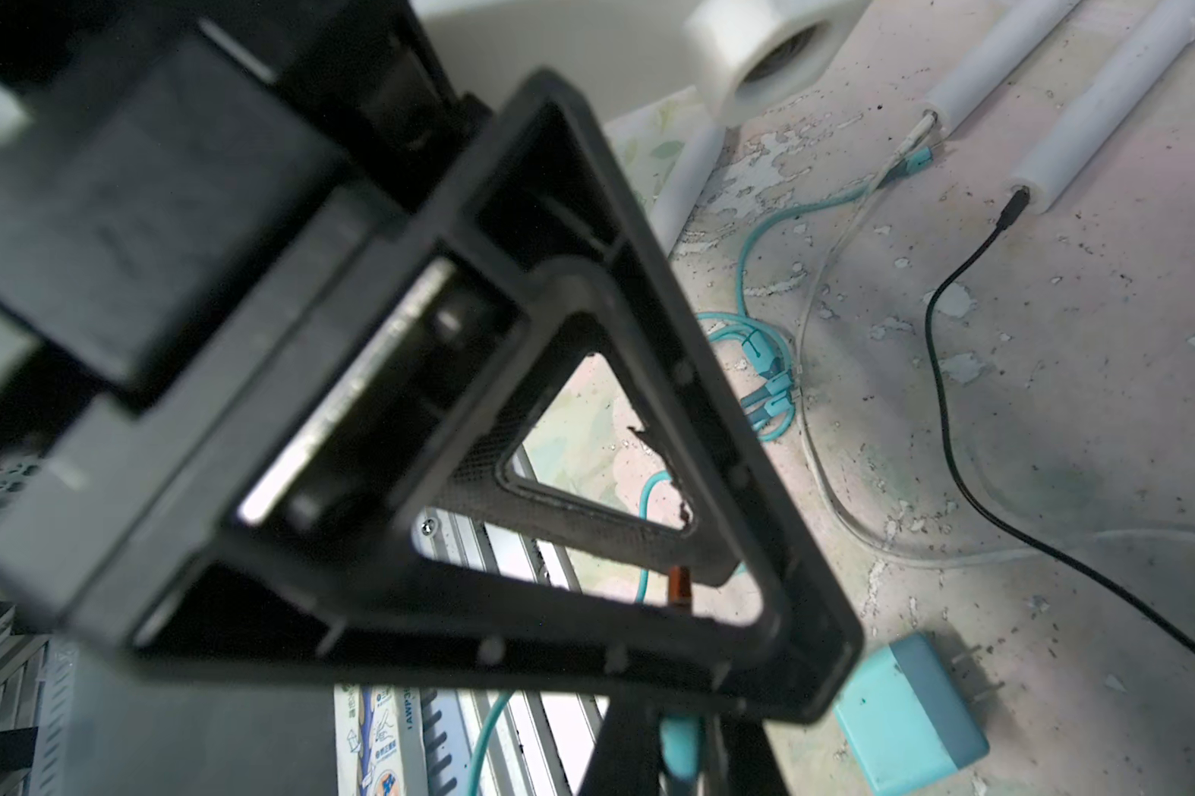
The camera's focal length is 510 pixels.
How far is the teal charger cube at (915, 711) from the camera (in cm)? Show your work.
Real span ≈ 4.4 cm
Endpoints: (849, 744), (956, 691)
Span in the image = √((956 - 849)² + (744 - 691)²) = 119 px
Distance = focal length · real span / span in the image = 510 · 4.4 / 119 = 18.9 cm
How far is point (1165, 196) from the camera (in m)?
0.244
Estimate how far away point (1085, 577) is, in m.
0.205
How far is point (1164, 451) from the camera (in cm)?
21.0
